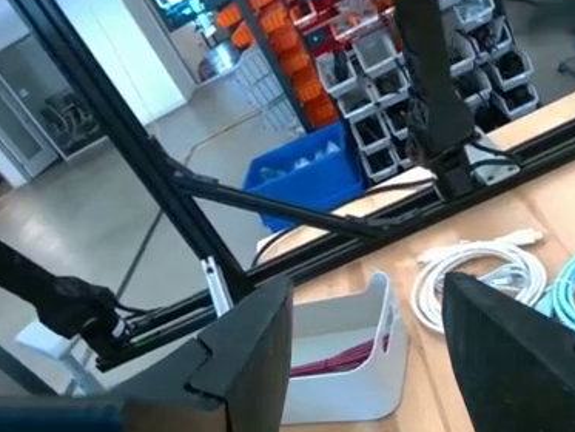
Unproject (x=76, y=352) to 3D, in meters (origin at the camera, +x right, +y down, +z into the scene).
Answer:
(-0.501, 0.325, 1.217)

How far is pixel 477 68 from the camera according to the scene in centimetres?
213.4

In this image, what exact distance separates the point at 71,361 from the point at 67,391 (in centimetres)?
25.2

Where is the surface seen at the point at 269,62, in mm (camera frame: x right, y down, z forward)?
(-92, -792, 2564)

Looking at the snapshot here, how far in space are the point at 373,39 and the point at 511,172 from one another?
1625mm

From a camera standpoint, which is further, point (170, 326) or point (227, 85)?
point (227, 85)

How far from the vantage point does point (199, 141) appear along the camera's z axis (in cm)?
486.1

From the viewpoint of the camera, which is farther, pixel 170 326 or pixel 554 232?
pixel 170 326

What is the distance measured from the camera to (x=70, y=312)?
0.78 m

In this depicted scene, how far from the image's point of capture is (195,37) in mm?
5248

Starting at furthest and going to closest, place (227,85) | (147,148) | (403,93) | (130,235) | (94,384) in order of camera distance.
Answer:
(227,85) > (130,235) > (403,93) > (94,384) > (147,148)

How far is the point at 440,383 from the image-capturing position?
48.8 centimetres

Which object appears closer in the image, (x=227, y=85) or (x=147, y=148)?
(x=147, y=148)

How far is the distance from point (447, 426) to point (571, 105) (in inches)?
22.95

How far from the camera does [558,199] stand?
24.16 inches

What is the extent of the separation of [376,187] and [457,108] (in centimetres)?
25.6

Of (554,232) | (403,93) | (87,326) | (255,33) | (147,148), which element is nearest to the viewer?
(554,232)

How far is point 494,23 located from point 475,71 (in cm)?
22.4

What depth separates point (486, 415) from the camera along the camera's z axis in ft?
0.27

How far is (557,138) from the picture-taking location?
0.70 meters

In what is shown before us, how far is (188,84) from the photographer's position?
5435 millimetres

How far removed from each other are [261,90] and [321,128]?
1.416 ft

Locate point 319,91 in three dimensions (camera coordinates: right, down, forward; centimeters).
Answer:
(16.7, -63.0, 251.1)
